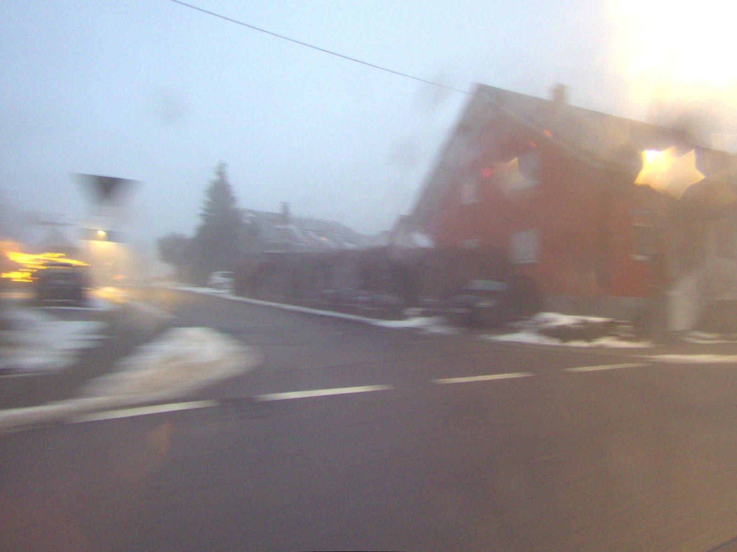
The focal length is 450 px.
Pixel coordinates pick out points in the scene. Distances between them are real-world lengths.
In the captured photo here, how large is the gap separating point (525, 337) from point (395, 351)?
163 inches

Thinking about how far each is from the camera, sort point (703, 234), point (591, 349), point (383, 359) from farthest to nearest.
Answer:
point (703, 234) → point (591, 349) → point (383, 359)

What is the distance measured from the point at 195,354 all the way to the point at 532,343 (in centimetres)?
743

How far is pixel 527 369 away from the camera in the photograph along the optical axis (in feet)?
24.0

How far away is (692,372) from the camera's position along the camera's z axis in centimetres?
766

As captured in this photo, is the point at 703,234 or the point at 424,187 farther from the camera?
the point at 424,187

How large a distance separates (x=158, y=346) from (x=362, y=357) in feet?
10.5

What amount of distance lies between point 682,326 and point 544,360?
8.58 meters

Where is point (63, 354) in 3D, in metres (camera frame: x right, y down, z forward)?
(-4.49, 1.12, 6.55)

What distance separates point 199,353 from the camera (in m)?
6.84

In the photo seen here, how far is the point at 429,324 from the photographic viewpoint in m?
12.7

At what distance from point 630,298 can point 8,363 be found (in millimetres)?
16537

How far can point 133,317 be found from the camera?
11.4 m

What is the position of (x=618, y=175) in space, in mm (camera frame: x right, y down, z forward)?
(8332, -3221, 15388)

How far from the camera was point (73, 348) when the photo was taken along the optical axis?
7.01 meters

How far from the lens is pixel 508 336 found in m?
11.0

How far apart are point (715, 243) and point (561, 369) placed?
1242cm

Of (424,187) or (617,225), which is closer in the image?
(617,225)

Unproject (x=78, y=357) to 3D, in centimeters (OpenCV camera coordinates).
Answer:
(-421, 114, 645)

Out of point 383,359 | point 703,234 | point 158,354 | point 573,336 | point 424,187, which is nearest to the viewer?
point 158,354

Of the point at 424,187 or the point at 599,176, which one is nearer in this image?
the point at 599,176

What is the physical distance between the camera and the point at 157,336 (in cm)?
838

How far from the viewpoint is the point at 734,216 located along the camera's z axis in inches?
606
